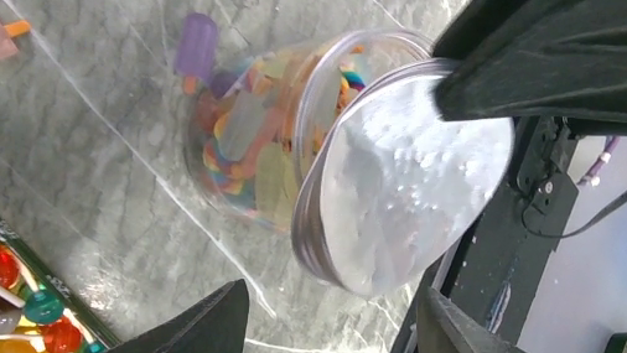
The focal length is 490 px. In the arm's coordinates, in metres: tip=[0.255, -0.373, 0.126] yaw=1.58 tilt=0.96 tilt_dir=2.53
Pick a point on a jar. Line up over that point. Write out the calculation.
Jar: at (265, 114)
Going straight down, the gripper lands at: (191, 245)
Offset right in the picture ≈ 0.004 m
Offset up in the picture ≈ 0.057 m
Picture right, in the arm's axes = (cos(yaw), sin(yaw)) = (cos(1.58), sin(1.58)) = (-0.009, 1.000)
Picture up, in the arm's axes = (-sin(yaw), cos(yaw)) = (-1.000, -0.009)
Move = offset right * picture right + offset up * picture up = 0.004 * (-0.009, 1.000) + 0.057 * (-1.000, -0.009) = (-0.057, 0.003) m
Target = tip + move = (0.255, -0.373) + (-0.057, 0.003) = (0.198, -0.370) m
Length of the move = sqrt((-0.057)^2 + 0.003^2) = 0.057 m
Lined up to begin with (within 0.02 m)? 0.057 >= 0.02, so no
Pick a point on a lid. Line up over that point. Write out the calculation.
Lid: at (399, 180)
Going straight down, the gripper lands at: (191, 245)
Offset right in the picture ≈ 0.026 m
Offset up in the picture ≈ 0.035 m
Picture right, in the arm's axes = (cos(yaw), sin(yaw)) = (cos(1.58), sin(1.58)) = (-0.009, 1.000)
Picture up, in the arm's axes = (-sin(yaw), cos(yaw)) = (-1.000, -0.009)
Move = offset right * picture right + offset up * picture up = 0.026 * (-0.009, 1.000) + 0.035 * (-1.000, -0.009) = (-0.035, 0.026) m
Target = tip + move = (0.255, -0.373) + (-0.035, 0.026) = (0.220, -0.347) m
Length of the move = sqrt((-0.035)^2 + 0.026^2) = 0.044 m
Lined up to begin with (within 0.02 m)? 0.044 >= 0.02, so no
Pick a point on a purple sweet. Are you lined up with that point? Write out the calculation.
Purple sweet: at (201, 34)
Going straight down, the gripper lands at: (191, 245)
Offset right in the picture ≈ 0.006 m
Offset up in the picture ≈ 0.098 m
Picture right, in the arm's axes = (cos(yaw), sin(yaw)) = (cos(1.58), sin(1.58)) = (-0.009, 1.000)
Picture up, in the arm's axes = (-sin(yaw), cos(yaw)) = (-1.000, -0.009)
Move = offset right * picture right + offset up * picture up = 0.006 * (-0.009, 1.000) + 0.098 * (-1.000, -0.009) = (-0.098, 0.005) m
Target = tip + move = (0.255, -0.373) + (-0.098, 0.005) = (0.157, -0.368) m
Length of the move = sqrt((-0.098)^2 + 0.005^2) = 0.098 m
Lined up (within 0.02 m)? 0.098 >= 0.02, so no
